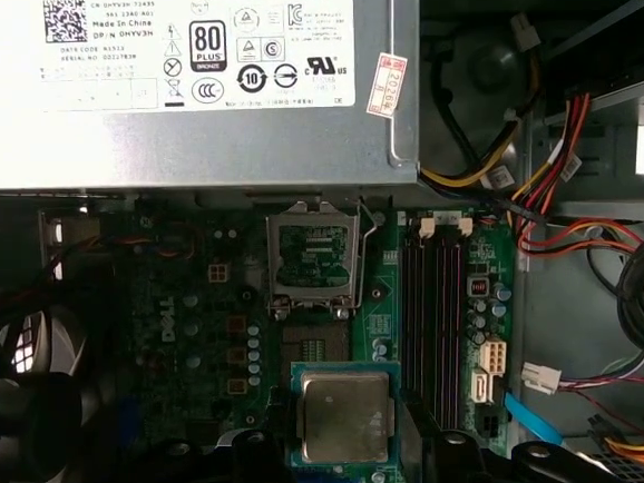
* **the point at (120, 279) camera distance:** 10 in
* **the cpu at (344, 415) z distance from camera:** 6 in
* **the big grey power supply at (182, 77) depth estimate:** 4 in
* **the socket at (312, 259) z distance from camera:** 10 in
* **lens-to-point at (1, 282) distance:** 7 in
* **the point at (402, 234) z-depth:** 10 in
* **the point at (165, 421) depth estimate:** 10 in
* **the point at (46, 284) camera depth:** 7 in
